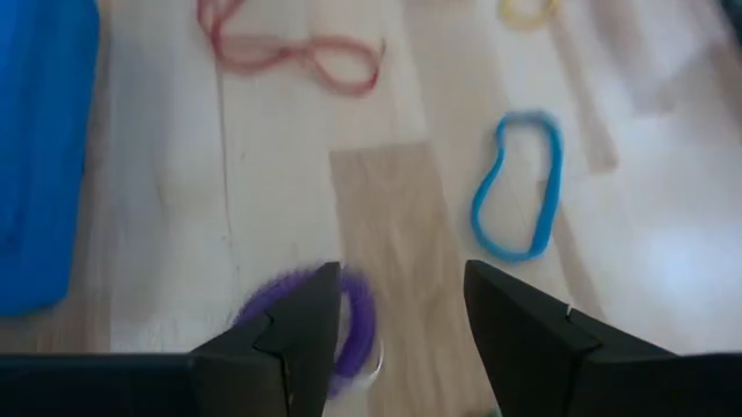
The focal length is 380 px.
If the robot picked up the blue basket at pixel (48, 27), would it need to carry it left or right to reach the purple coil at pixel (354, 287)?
right
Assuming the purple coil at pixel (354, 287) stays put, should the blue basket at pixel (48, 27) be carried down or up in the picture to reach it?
down
